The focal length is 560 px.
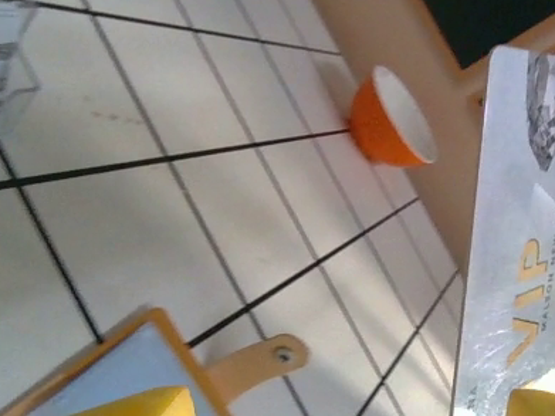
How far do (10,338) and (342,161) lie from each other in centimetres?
37.2

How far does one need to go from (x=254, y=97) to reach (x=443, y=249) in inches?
12.75

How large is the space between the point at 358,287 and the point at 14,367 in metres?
0.282

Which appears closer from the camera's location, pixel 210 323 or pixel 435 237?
pixel 210 323

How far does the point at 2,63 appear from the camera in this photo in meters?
0.234

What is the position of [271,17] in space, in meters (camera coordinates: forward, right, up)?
(0.567, -0.005, 0.191)

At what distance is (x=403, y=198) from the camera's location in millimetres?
626

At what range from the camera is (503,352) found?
4.26 inches

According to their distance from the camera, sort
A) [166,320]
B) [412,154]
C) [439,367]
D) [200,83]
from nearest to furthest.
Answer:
[166,320] < [200,83] < [439,367] < [412,154]

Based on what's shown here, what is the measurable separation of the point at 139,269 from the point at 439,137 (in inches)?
19.89

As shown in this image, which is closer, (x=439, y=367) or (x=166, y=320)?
(x=166, y=320)

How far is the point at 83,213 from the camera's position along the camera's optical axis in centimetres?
27.4

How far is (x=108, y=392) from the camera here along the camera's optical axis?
0.757 ft

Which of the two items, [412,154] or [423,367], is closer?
[423,367]

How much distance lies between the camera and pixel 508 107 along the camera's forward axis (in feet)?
0.304

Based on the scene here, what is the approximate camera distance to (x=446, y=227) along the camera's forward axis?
0.689 metres

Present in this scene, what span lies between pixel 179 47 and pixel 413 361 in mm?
310

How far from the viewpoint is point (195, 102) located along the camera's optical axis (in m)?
0.391

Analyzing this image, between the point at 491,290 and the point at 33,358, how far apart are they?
18.5 centimetres

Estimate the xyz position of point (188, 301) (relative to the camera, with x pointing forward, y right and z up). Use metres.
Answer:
(0.298, -0.046, -0.049)

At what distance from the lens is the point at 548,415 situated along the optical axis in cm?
7.5

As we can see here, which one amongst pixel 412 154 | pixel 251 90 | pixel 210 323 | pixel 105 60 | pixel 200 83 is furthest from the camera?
pixel 412 154

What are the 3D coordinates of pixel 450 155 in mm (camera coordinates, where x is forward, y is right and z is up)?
(690, 219, 66)
